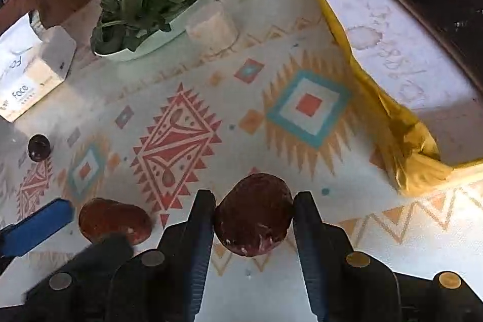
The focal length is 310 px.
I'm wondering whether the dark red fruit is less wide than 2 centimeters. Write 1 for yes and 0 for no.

0

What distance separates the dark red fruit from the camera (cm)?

10.5

